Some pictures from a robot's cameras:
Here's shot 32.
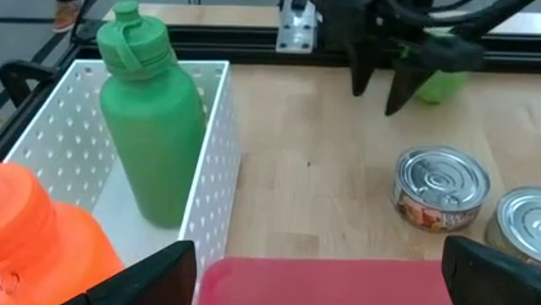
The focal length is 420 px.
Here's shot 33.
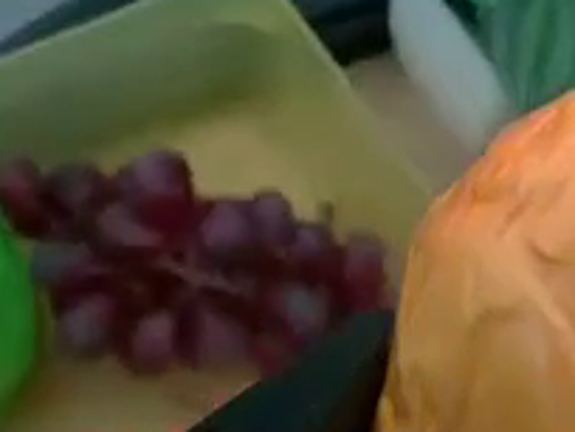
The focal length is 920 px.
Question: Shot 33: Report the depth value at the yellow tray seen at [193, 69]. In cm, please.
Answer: 31.7

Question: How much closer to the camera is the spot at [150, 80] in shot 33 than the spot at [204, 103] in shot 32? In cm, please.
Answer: 6.8

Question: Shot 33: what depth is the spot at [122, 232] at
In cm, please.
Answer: 26.9

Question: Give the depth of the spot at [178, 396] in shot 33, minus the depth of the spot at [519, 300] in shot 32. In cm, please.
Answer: 22.3

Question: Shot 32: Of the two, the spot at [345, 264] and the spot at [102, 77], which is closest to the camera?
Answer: spot at [345, 264]

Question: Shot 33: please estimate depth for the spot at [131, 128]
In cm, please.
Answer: 32.8

